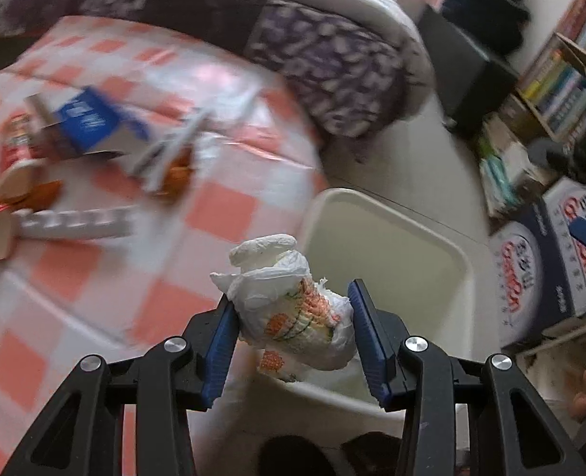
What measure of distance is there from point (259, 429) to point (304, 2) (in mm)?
758

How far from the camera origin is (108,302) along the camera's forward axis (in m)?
0.198

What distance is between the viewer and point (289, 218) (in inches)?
11.32

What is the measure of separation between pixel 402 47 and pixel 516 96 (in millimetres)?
704

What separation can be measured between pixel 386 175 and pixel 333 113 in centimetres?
36.7

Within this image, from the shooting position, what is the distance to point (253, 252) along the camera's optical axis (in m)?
0.120

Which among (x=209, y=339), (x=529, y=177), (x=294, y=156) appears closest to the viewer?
(x=209, y=339)

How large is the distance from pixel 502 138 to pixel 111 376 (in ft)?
3.807

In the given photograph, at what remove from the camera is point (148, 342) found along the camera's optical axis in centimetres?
19.4

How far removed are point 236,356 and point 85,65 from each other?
0.463 m

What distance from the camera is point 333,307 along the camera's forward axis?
110mm

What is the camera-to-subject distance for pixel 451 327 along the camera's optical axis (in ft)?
0.996

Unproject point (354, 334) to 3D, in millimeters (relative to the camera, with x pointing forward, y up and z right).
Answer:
(106, -37, 23)

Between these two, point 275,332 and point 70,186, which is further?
point 70,186

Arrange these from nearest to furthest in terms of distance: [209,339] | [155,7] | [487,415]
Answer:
[487,415]
[209,339]
[155,7]

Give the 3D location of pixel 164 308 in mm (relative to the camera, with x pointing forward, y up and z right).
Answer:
(212, -56, -100)

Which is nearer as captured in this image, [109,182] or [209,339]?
[209,339]

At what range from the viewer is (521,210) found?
2.149ft

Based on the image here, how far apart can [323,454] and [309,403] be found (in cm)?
9.4

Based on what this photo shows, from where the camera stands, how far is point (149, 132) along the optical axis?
27.1 centimetres

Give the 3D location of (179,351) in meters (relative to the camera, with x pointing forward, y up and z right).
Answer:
(0.074, -0.032, -0.031)

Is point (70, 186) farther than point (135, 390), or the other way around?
point (70, 186)

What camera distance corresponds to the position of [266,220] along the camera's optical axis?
27.8 centimetres
